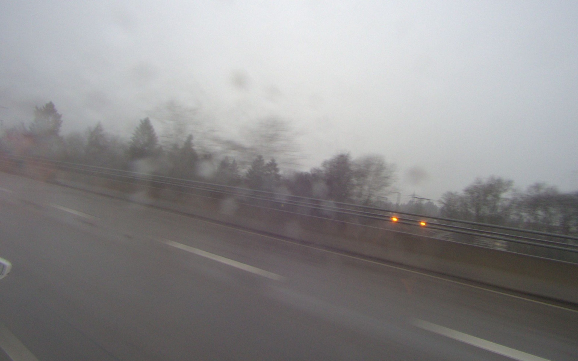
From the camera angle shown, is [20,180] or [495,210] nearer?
[20,180]

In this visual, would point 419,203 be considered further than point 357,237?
Yes

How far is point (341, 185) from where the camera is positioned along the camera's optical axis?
49.5m

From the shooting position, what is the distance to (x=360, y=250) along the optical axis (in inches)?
325

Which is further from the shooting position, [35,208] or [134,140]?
[134,140]

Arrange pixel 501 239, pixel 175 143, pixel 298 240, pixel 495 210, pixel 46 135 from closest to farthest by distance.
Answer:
pixel 501 239
pixel 298 240
pixel 175 143
pixel 46 135
pixel 495 210

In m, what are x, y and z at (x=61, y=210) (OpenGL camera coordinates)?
(-6.89, -0.63, -8.95)

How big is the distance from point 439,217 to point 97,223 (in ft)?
29.3

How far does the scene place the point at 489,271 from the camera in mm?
6830

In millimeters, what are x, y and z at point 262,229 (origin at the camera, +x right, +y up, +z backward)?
(-948, -1312, -10026)

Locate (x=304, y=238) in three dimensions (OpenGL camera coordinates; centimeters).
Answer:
(44, -149, -916)

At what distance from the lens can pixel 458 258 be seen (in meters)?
7.21

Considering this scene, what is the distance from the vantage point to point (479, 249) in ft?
23.0

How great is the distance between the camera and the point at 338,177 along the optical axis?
52.8m

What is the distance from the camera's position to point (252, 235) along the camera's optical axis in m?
9.47

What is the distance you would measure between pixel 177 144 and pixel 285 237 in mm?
16929

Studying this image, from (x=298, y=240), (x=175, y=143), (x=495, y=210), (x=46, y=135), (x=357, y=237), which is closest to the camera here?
(x=357, y=237)

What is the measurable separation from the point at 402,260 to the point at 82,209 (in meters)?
9.99

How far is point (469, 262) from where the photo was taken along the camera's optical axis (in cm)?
704

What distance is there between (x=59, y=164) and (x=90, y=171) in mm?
8579

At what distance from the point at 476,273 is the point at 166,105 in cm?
2376

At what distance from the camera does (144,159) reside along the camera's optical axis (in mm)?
21170

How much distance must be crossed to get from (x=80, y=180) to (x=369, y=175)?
131ft
